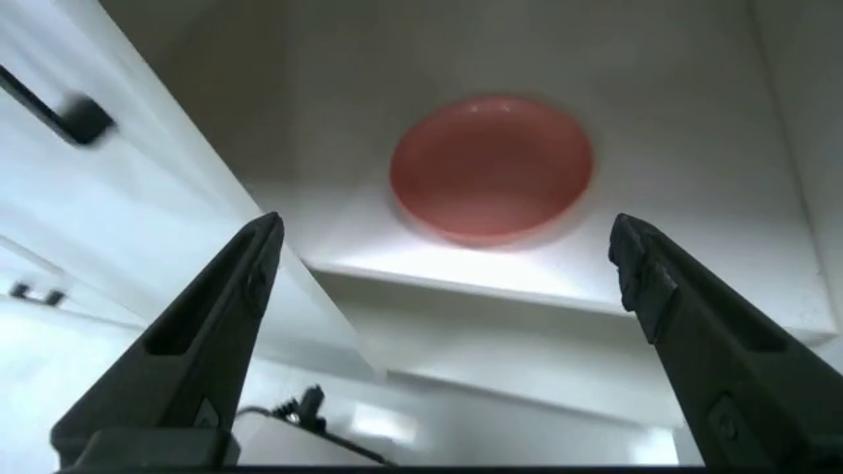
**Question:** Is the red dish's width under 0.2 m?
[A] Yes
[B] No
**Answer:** [A] Yes

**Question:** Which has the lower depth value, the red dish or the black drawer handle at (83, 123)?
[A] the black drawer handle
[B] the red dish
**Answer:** [A] the black drawer handle

